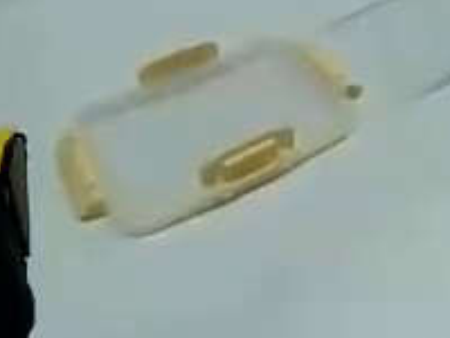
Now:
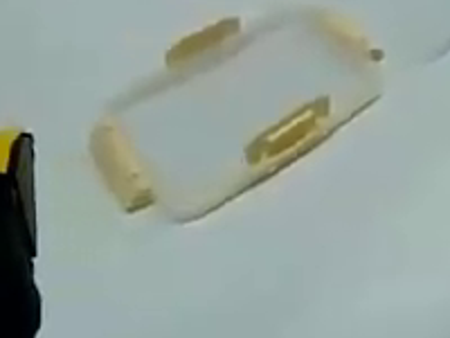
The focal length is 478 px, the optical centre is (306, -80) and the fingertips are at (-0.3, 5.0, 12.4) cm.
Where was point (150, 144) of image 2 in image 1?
[111, 158]
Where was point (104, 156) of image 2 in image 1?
[66, 165]
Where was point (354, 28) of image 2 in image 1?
[334, 64]
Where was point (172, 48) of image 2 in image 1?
[146, 66]
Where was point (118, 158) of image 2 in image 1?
[78, 168]
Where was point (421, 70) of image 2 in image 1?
[402, 110]
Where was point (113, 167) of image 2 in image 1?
[73, 176]
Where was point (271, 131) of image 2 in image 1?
[228, 156]
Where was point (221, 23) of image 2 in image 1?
[199, 47]
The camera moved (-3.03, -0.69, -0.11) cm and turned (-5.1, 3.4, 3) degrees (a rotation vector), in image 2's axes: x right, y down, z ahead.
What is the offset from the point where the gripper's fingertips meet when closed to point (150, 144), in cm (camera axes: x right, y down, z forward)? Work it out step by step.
Same point in image 1: (111, 158)
Lens distortion: too large to triangulate
Depth by eye: about 26.6 cm
Right of the camera: about -9.9 cm
Down from the camera: about 14.1 cm
From the fingertips = (right, down, depth) - fingertips = (-9.9, 14.1, 26.6) - (-0.3, 5.0, 12.4) = (-9.6, 9.1, 14.2) cm
Is that point where the fingertips would close? no
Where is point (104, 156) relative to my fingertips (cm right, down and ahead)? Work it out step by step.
Same point in image 1: (66, 165)
Lens distortion: too large to triangulate
Depth by eye: about 24.9 cm
Right of the camera: about -12.4 cm
Down from the camera: about 14.5 cm
From the fingertips = (right, down, depth) - fingertips = (-12.4, 14.5, 24.9) - (-0.3, 5.0, 12.4) = (-12.1, 9.5, 12.5) cm
Is that point where the fingertips would close? no
